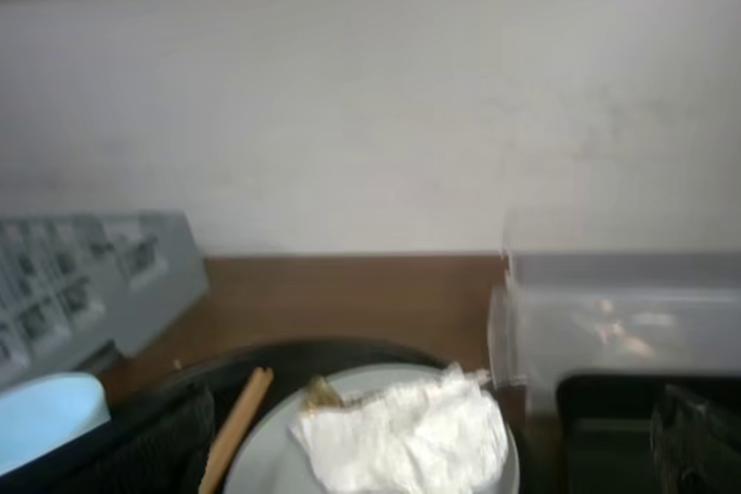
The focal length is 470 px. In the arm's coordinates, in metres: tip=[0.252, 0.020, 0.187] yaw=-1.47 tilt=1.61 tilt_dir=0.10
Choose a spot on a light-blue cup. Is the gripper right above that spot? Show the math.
Light-blue cup: at (32, 417)
Where the gripper would land: below the image
Gap right in the image ~ -0.257 m
Gap up in the image ~ 0.145 m
Image right, in the arm's axes = (cos(yaw), sin(yaw)) = (cos(-1.47), sin(-1.47)) = (0.101, -0.995)
Image up, in the arm's axes = (-sin(yaw), cos(yaw)) = (0.995, 0.101)
Move = gap right * image right + gap up * image up = -0.257 * (0.101, -0.995) + 0.145 * (0.995, 0.101) = (0.118, 0.270) m
Goal = tip + move = (0.252, 0.020) + (0.118, 0.270) = (0.370, 0.290) m
Distance to move = sqrt(0.118**2 + 0.270**2) = 0.295 m
Lined up (within 0.02 m)? 0.295 >= 0.02, so no
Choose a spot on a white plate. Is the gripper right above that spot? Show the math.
White plate: at (270, 470)
Where the gripper would land: below the image
Gap right in the image ~ -0.127 m
Gap up in the image ~ 0.162 m
Image right, in the arm's axes = (cos(yaw), sin(yaw)) = (cos(-1.47), sin(-1.47)) = (0.101, -0.995)
Image up, in the arm's axes = (-sin(yaw), cos(yaw)) = (0.995, 0.101)
Move = gap right * image right + gap up * image up = -0.127 * (0.101, -0.995) + 0.162 * (0.995, 0.101) = (0.148, 0.143) m
Goal = tip + move = (0.252, 0.020) + (0.148, 0.143) = (0.400, 0.163) m
Distance to move = sqrt(0.148**2 + 0.143**2) = 0.206 m
Lined up (within 0.02 m)? 0.206 >= 0.02, so no
